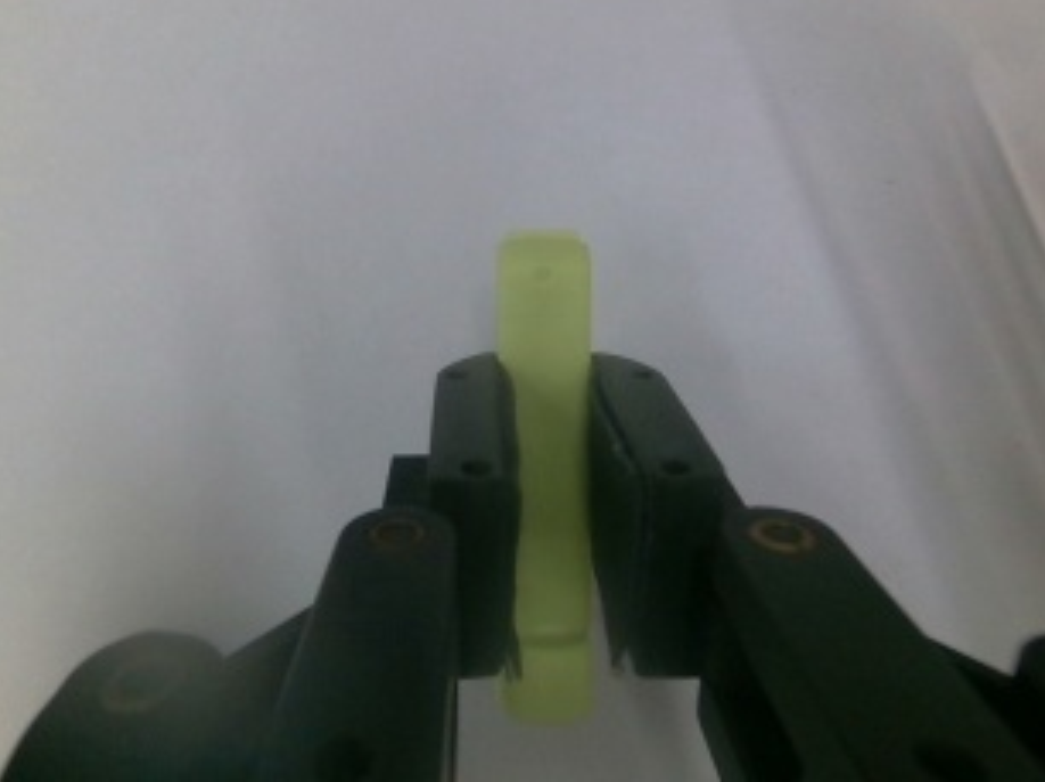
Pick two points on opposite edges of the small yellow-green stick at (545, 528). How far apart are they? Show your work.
Real span: about 6.1 cm
Endpoints: (544, 233), (547, 722)
Span in the image = sqrt((547 - 544)^2 + (722 - 233)^2) = 489 px
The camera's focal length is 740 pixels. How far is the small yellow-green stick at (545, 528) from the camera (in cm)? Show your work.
Depth = focal length * real span / span in the image = 740 * 6.1 / 489 = 9.2 cm
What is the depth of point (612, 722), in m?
0.120
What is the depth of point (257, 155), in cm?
15.4
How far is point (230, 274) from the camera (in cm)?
15.0
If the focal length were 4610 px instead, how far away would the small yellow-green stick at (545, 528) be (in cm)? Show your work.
Depth = focal length * real span / span in the image = 4610 * 6.1 / 489 = 57.5 cm
